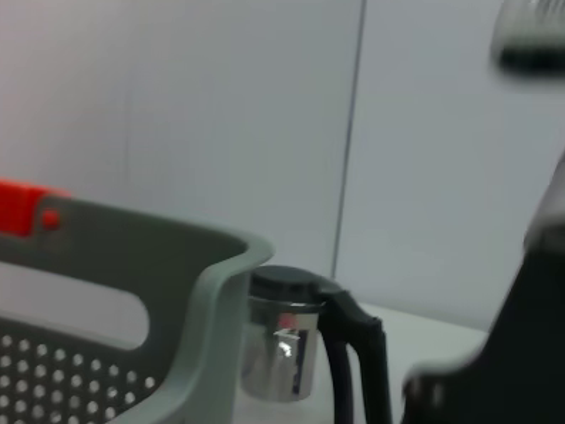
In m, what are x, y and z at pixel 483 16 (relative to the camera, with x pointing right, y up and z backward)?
(0.206, 0.201, -0.900)

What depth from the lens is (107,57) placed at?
606mm

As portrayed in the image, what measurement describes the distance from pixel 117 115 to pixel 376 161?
0.413 m

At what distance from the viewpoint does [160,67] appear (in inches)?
25.97

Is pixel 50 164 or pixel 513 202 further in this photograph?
pixel 513 202

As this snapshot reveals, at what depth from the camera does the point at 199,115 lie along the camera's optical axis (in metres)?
0.717

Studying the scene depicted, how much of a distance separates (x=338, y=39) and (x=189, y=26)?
268 millimetres

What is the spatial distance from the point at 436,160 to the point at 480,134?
0.055 meters

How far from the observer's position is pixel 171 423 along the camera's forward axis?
0.278m

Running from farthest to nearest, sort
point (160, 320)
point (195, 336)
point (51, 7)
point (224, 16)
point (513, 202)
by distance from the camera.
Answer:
point (513, 202), point (224, 16), point (51, 7), point (160, 320), point (195, 336)

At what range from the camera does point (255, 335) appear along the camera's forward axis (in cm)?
56.4

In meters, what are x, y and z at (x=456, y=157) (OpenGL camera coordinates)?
(0.188, 0.059, -0.935)

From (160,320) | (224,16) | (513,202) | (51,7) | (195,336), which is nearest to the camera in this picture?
(195,336)

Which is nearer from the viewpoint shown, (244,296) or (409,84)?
(244,296)

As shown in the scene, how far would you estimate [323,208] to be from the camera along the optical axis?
0.964 m

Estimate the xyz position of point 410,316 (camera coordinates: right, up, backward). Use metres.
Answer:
(0.144, -0.118, -0.964)

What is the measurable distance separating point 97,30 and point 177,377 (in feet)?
1.221

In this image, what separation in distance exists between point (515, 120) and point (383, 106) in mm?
144

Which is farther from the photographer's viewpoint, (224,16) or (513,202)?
(513,202)

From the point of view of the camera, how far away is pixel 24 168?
21.91 inches

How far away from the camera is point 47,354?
0.406m

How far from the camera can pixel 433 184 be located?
950mm

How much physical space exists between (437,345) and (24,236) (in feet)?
1.828
